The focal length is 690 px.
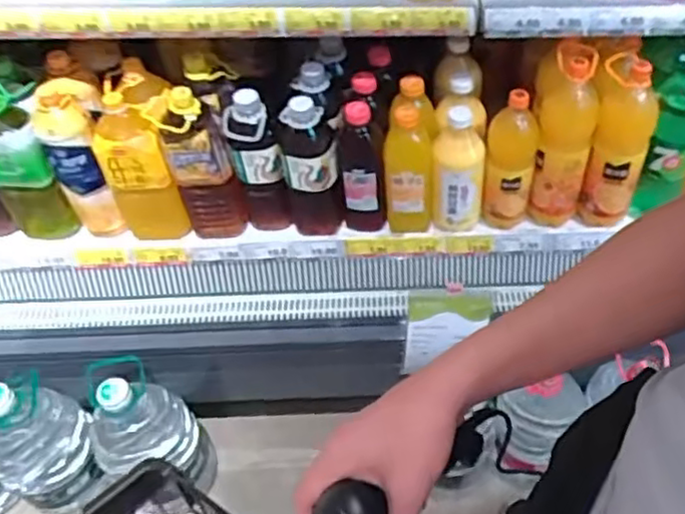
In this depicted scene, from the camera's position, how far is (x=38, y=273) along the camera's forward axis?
142.7 cm

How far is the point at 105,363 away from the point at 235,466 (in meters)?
0.390

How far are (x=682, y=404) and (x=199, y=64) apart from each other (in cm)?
112.8

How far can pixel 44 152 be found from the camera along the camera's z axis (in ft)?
4.101

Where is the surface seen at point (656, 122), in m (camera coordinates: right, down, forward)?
(0.545, -0.234, 1.144)

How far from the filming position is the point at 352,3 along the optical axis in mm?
1111

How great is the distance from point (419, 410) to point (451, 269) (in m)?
0.926

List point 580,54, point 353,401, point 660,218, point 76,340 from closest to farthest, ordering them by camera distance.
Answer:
point 660,218 → point 580,54 → point 76,340 → point 353,401

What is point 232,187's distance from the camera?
51.54 inches

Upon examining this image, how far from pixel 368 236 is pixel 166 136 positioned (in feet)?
1.337

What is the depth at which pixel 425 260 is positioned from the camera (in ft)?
4.424

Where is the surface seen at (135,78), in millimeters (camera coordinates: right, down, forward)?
(-355, -313, 1274)

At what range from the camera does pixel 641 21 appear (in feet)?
3.482

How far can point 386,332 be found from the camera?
1.287 metres

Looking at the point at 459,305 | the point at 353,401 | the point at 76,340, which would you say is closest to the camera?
the point at 459,305

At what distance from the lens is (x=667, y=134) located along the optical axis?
1.172 meters

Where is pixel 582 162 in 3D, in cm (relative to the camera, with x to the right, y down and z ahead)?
(43.5, -17.1, 121.3)

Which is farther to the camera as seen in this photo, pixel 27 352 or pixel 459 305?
pixel 27 352

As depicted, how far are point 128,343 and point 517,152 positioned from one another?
0.784 meters

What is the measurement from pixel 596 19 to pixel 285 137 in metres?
0.566

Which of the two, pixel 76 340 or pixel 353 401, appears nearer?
pixel 76 340

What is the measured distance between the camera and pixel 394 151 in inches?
48.33

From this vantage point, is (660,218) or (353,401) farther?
(353,401)
